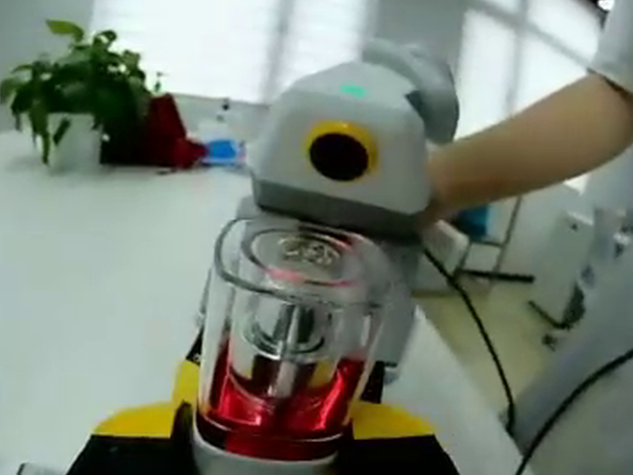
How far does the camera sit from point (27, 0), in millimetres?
1557 millimetres or so.
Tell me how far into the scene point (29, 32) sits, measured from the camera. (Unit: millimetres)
The camera is 1648 millimetres from point (29, 32).
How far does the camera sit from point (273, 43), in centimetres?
It's about 212.9 centimetres away.
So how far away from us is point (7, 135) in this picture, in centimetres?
Looks like 98.8 centimetres.
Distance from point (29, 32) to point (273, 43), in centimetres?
That's roughly 165.8 centimetres.
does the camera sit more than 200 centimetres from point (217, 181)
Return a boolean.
False
